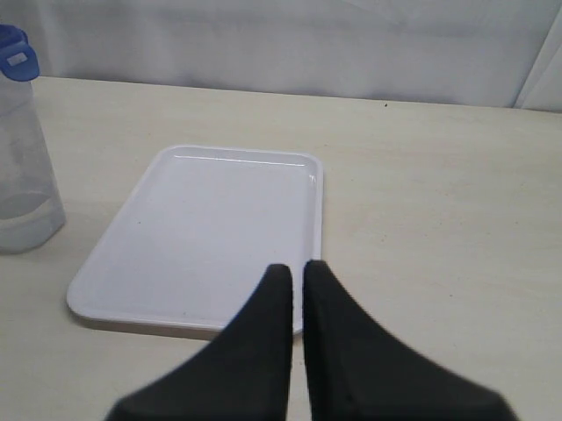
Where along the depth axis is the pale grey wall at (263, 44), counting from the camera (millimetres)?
677 millimetres
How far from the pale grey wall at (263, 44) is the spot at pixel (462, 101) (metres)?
0.333 metres
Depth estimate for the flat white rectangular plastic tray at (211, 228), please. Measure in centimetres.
42.5 centimetres
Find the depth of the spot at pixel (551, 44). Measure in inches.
24.9 inches
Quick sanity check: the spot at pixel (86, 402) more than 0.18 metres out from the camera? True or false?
true
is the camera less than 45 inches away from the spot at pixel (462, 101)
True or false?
true
